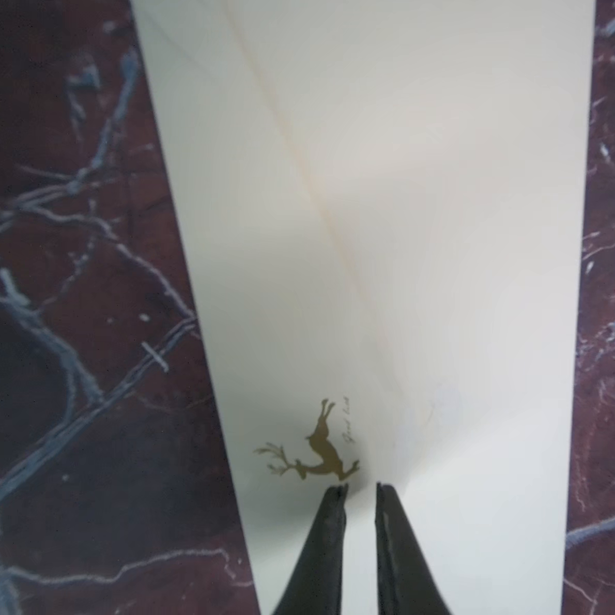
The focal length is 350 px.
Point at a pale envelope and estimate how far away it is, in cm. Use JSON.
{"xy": [375, 127], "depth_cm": 8.7}
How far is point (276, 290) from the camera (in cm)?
9.2
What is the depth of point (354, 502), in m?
0.110
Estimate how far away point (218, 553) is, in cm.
10.8
